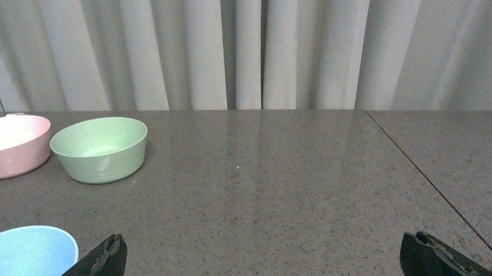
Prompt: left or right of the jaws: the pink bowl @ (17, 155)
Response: left

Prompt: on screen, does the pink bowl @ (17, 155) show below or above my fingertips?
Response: Above

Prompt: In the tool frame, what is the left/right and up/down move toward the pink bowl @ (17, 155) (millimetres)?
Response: 263 left / 127 down

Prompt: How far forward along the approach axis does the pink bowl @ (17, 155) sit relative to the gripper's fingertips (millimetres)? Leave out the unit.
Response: 284

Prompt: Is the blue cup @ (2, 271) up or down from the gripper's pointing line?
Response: down

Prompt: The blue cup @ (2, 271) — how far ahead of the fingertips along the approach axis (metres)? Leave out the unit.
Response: 0.080

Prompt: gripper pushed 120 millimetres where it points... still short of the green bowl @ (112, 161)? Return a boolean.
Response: True

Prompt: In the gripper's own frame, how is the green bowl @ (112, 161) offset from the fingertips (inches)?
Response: 5.5 left / 4.8 down / 10.4 forward

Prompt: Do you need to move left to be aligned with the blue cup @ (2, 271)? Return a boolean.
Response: True

